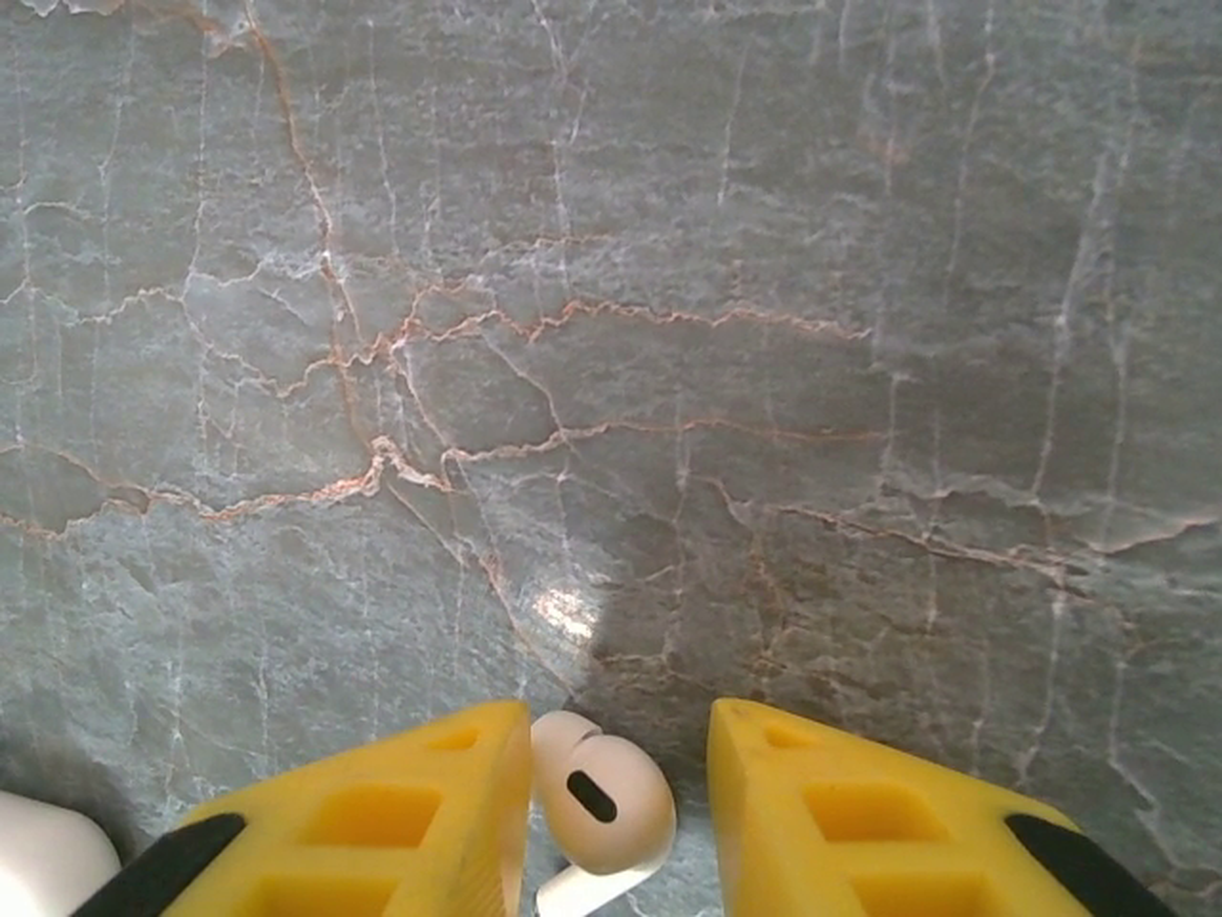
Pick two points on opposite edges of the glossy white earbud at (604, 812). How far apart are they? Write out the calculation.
Real size ≈ 1.6 cm
Endpoints: (545, 814), (675, 810)
Apparent size = sqrt((675 - 545)^2 + (814 - 810)^2) = 130 px
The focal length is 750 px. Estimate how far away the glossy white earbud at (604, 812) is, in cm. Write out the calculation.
Depth = focal length * real size / apparent size = 750 * 1.6 / 130 = 9.2 cm
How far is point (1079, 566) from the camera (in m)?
0.07
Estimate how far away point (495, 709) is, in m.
0.09
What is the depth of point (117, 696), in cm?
14.3
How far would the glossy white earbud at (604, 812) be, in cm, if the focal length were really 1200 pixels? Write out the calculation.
Depth = focal length * real size / apparent size = 1200 * 1.6 / 130 = 14.8 cm
